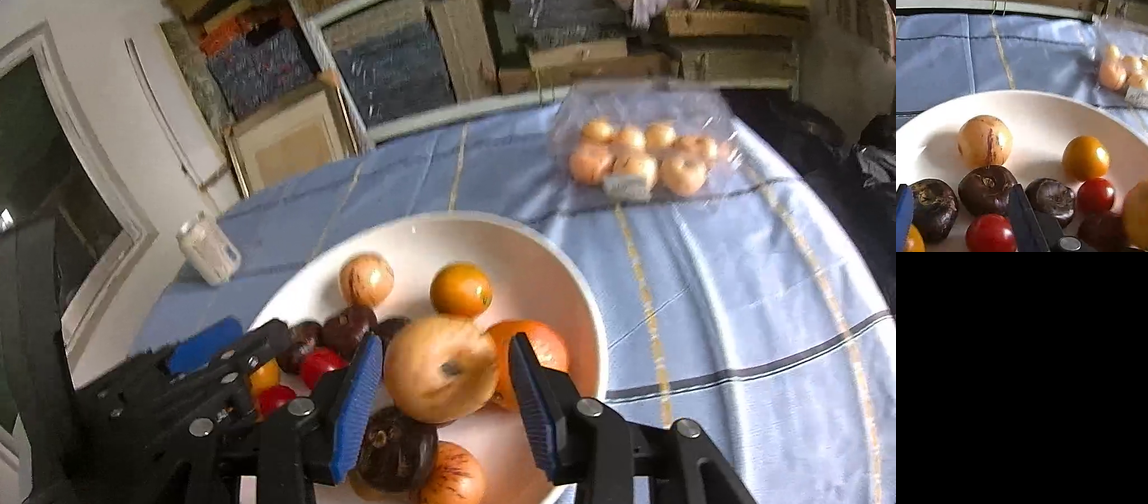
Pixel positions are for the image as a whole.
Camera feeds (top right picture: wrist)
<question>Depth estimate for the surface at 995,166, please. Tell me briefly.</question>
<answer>It's roughly 7.9 inches from the lens.</answer>
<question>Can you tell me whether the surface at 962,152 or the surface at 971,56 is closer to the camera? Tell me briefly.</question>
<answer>The surface at 962,152, by the look of it.</answer>
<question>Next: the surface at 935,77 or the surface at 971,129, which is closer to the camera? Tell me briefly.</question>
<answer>Pretty sure it's the surface at 971,129.</answer>
